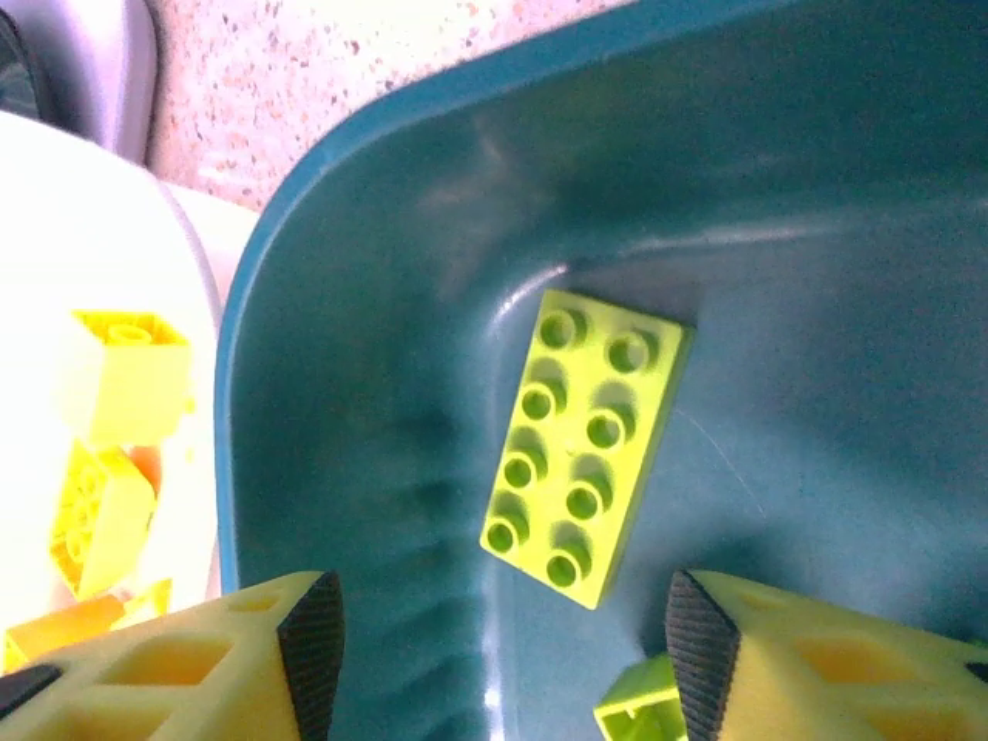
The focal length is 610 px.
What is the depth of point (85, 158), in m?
0.131
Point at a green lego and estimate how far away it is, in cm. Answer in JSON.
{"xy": [605, 363], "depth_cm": 12.2}
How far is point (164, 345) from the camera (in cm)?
20.9
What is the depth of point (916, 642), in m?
0.066
